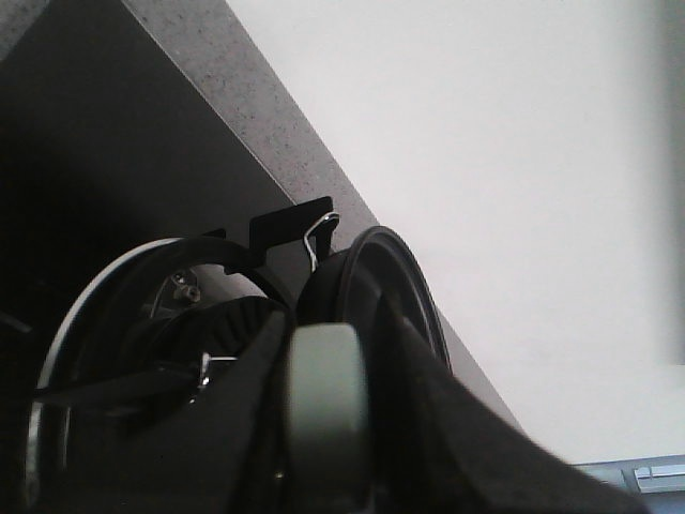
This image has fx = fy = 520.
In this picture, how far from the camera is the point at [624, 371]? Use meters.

Looks like 0.742 m.

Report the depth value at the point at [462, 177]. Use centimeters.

Close to 47.2 cm.

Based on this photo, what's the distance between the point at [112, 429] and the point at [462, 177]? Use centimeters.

Roughly 36.5 cm.

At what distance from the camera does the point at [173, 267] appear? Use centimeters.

22.9 cm or so.

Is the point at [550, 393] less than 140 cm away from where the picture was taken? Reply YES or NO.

YES

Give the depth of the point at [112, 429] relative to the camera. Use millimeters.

181 mm, roughly.

